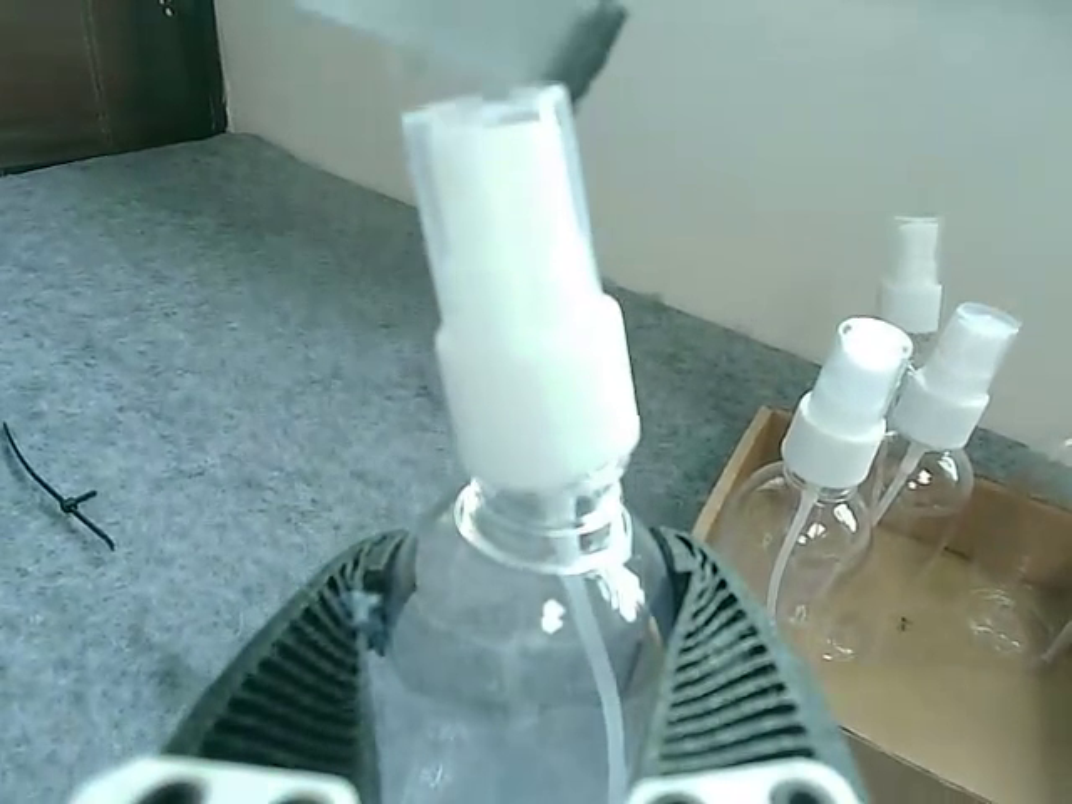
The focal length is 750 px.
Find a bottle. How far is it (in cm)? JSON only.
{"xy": [515, 670], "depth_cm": 9.9}
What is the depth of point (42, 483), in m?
0.313
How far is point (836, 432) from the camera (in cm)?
19.2
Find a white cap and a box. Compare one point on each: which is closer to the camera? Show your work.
White cap: at (834, 434), depth ≈ 19.2 cm
Box: at (950, 721), depth ≈ 26.9 cm
Compare the depths: 19.2 < 26.9
Answer: white cap
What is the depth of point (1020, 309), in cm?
40.4
